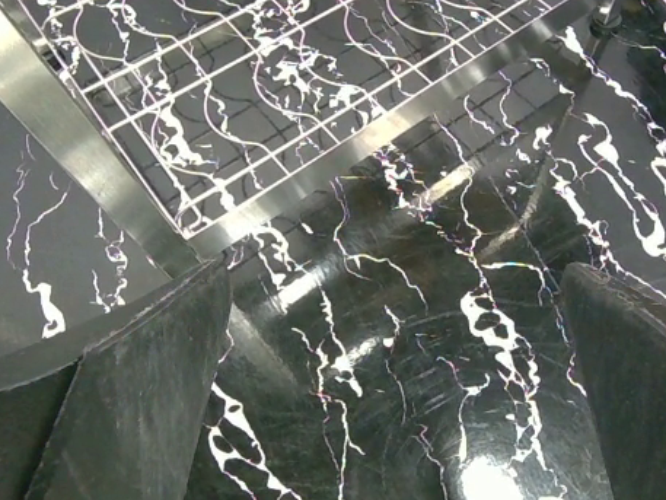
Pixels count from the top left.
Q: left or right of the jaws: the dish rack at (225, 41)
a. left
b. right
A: a
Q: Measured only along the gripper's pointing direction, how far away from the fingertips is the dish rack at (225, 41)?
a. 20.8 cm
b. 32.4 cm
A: b
